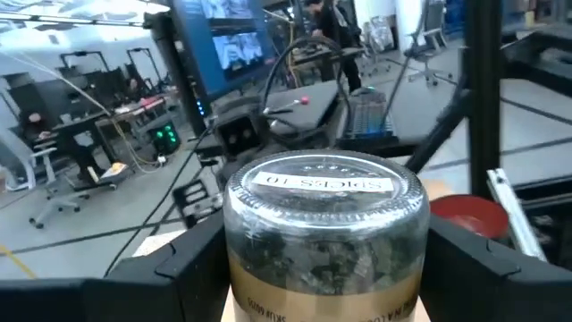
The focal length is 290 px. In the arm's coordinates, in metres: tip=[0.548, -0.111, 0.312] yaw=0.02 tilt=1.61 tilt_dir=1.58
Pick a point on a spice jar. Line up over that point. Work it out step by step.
Spice jar: pixel (323, 234)
Going straight down, the gripper lands at: (315, 214)
Offset right in the image ≈ 0.002 m
Offset up in the image ≈ -0.042 m
Image right, in the arm's axes = (cos(yaw), sin(yaw)) = (cos(0.02), sin(0.02)) = (1.000, 0.020)
Image up, in the arm's axes = (-sin(yaw), cos(yaw)) = (-0.020, 1.000)
Move = offset right × image right + offset up × image up = 0.002 × (1.000, 0.020) + (-0.042) × (-0.020, 1.000) = (0.003, -0.042) m
New position = tip + move = (0.548, -0.111) + (0.003, -0.042) = (0.551, -0.153) m
Distance to move = √(0.003² + (-0.042)²) = 0.042 m
Already lined up (within 0.02 m)? 0.042 ≥ 0.02, so no
